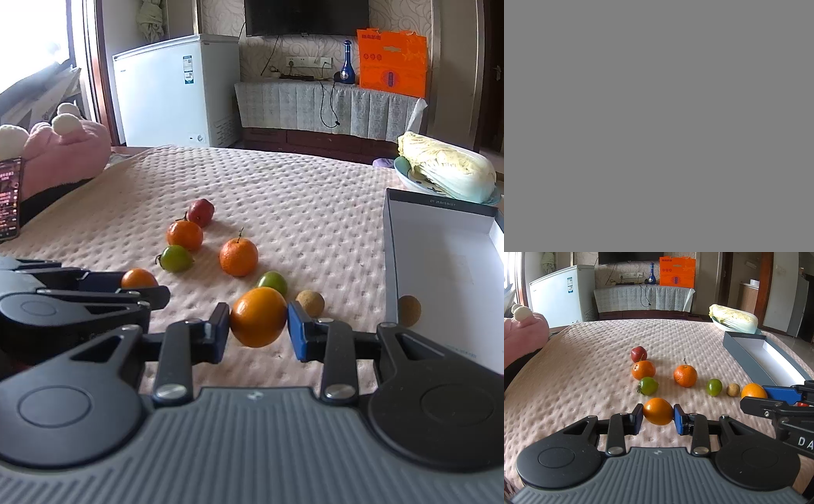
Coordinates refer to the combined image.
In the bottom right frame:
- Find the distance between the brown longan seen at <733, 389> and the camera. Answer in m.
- That's 0.214 m.
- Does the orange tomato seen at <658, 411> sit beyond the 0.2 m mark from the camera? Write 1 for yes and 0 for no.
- 0
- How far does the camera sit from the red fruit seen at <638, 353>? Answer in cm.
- It's roughly 27.6 cm from the lens.
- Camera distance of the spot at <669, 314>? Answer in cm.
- The camera is 168.7 cm from the spot at <669, 314>.
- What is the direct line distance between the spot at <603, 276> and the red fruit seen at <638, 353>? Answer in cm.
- Best guess: 212.8 cm.
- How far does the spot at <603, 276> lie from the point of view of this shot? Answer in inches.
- Looks like 65.9 in.
